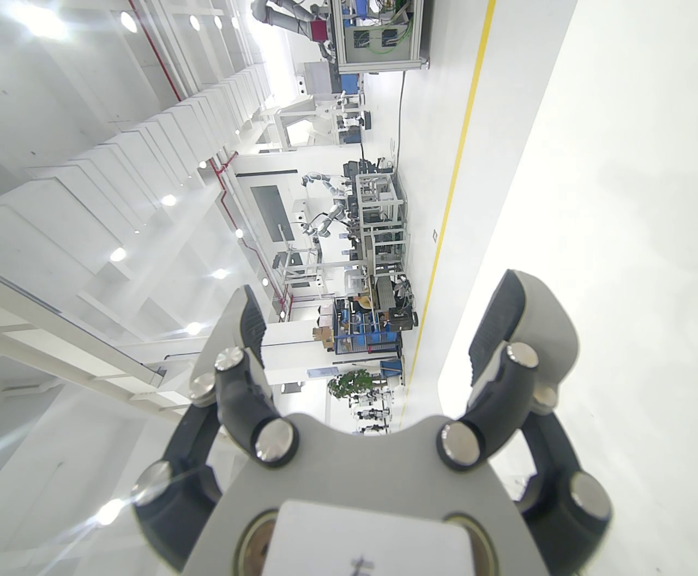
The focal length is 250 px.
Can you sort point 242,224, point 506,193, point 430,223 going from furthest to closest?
point 242,224 → point 430,223 → point 506,193

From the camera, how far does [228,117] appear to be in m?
5.246

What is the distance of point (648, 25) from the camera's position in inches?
6.75

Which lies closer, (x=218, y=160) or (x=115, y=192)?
(x=115, y=192)

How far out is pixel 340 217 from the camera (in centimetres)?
427.9

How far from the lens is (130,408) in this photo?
4.364 meters

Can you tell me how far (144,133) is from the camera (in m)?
3.786

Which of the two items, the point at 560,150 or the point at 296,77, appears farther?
the point at 296,77

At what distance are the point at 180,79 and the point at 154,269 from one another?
3.571m

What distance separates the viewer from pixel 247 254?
7261mm

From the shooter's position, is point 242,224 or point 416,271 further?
point 242,224

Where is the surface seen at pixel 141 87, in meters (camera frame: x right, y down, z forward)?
(-3.933, -3.135, 4.169)

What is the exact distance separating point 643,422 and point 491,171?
1.666 m

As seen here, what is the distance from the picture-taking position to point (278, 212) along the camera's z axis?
7271 mm

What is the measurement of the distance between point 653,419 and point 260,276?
26.806ft

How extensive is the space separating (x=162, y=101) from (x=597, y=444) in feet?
22.278

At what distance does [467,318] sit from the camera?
0.546 m

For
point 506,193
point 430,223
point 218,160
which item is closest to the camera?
point 506,193

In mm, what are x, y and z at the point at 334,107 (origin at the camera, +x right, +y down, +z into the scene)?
(-937, -4196, 6281)

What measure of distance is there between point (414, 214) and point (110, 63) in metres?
5.193

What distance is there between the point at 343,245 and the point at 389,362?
3.068 m

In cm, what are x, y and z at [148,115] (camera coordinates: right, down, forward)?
(-396.9, -274.7, 434.9)

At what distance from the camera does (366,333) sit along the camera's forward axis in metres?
5.502
